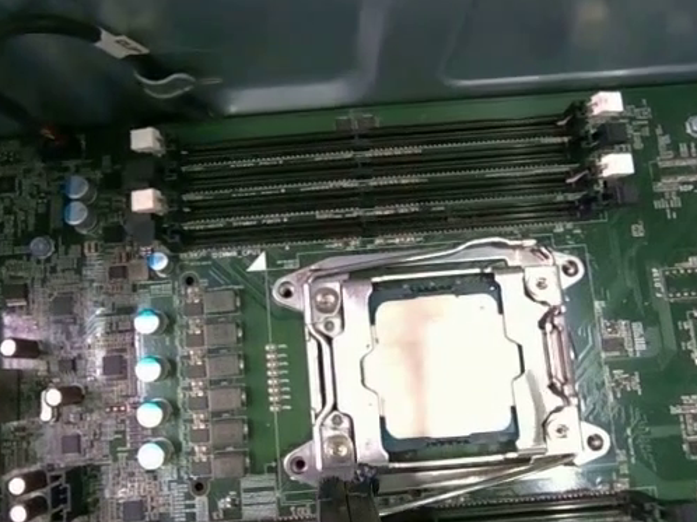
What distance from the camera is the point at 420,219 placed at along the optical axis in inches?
7.48

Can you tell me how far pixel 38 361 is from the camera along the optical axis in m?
0.176

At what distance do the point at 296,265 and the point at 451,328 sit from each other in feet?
0.180

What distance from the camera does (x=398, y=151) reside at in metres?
0.195

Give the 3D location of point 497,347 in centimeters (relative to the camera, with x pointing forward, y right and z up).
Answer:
(17.7, 4.7, -2.8)

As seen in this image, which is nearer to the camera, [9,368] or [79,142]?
[9,368]

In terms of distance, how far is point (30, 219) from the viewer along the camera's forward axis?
185mm

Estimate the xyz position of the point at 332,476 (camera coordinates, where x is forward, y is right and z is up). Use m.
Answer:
(0.170, -0.005, -0.067)

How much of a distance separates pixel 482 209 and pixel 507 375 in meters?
0.056

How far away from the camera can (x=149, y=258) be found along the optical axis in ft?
0.600

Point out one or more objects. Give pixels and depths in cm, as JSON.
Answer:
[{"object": "cpu", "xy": [445, 365], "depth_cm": 17.5}, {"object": "green motherboard", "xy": [230, 365], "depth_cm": 17.2}, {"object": "metal-framed socket", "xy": [333, 314], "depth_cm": 17.9}]

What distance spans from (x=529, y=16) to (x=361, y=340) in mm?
106

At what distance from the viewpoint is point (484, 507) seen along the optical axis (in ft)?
0.565

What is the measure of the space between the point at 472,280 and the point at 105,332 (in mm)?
122

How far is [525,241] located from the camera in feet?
0.615

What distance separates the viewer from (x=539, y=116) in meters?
0.197

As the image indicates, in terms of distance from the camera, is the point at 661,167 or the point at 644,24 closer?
the point at 644,24

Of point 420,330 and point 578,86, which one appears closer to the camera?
point 420,330
